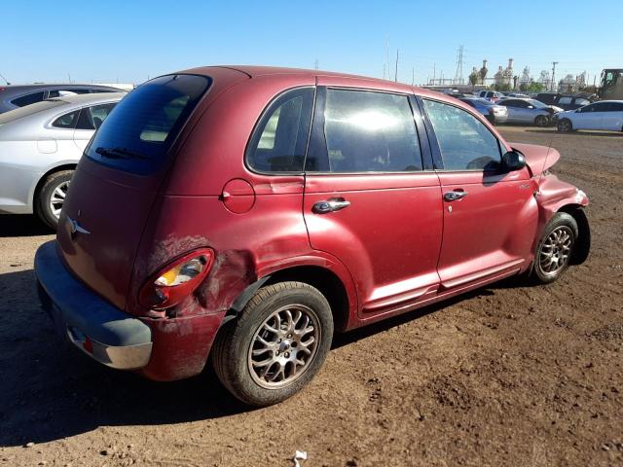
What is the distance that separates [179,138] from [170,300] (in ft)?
2.70

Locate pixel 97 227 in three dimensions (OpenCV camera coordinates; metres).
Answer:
(-1.14, -0.03, 2.79)

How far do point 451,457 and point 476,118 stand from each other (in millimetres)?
2559

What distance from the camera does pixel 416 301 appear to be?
142 inches

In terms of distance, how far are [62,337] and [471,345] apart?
8.71 ft

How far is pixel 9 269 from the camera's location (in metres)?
4.86

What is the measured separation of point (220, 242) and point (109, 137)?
120 cm

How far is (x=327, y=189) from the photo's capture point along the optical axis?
9.73ft

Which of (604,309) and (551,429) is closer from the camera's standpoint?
(551,429)

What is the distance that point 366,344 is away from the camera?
3738mm

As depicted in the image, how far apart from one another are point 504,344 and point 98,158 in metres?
3.00

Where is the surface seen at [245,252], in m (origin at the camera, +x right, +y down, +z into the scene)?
(-0.33, 0.10, 2.62)

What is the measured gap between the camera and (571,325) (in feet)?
13.4

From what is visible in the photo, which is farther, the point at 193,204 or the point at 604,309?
the point at 604,309

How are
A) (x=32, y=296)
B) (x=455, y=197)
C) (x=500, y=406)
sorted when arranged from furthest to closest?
(x=32, y=296), (x=455, y=197), (x=500, y=406)

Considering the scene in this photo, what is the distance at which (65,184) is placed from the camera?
5922 millimetres

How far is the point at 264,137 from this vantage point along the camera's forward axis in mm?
2801

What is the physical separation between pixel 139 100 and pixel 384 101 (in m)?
1.55

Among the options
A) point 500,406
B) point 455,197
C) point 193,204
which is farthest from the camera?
point 455,197

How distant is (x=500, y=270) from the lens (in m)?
4.20

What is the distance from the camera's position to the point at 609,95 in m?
37.3

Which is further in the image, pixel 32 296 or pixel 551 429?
pixel 32 296

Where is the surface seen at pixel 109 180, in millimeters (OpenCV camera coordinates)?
(-1110, -292, 2879)
